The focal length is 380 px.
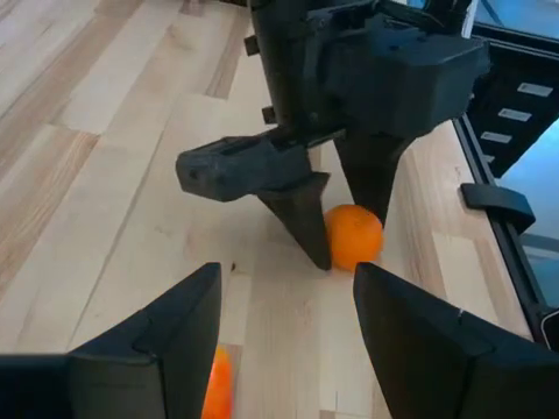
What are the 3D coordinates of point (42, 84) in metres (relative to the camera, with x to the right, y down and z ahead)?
(-0.211, -0.112, 0.324)

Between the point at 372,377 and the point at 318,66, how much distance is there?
17.4 centimetres

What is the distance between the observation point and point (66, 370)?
1.28 inches

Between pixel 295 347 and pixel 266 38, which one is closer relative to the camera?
pixel 266 38

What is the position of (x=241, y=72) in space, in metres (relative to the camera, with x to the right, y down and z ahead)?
(-0.040, -0.145, 0.399)

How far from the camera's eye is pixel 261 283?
0.788 ft

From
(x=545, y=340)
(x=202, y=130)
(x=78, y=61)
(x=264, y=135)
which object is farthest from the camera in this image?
(x=78, y=61)

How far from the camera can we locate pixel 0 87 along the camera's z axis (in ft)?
1.02

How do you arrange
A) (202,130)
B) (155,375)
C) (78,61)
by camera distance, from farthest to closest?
(78,61)
(202,130)
(155,375)

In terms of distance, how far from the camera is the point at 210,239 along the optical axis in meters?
0.25

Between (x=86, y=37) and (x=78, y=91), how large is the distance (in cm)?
9.9

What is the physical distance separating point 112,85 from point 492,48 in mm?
497

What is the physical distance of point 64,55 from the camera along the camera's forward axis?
0.36m

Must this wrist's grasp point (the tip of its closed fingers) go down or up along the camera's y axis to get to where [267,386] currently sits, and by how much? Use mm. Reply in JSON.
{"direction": "down", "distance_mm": 75}

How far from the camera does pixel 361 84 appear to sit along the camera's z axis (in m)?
0.18

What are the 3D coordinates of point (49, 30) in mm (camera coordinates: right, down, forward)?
(-241, -188, 381)

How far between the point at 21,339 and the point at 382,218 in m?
0.23

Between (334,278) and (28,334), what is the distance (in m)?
0.18

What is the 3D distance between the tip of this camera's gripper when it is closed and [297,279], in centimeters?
14.0

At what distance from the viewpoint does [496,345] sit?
6.3 cm

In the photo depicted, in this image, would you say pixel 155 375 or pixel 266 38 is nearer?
pixel 155 375

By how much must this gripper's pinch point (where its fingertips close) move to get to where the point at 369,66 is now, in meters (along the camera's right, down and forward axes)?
(0.037, -0.085, 0.064)

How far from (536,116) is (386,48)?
542 millimetres

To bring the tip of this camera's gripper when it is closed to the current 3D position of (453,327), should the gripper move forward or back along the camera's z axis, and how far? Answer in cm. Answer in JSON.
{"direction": "back", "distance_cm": 4.1}

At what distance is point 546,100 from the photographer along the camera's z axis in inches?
22.62

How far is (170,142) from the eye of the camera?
308 millimetres
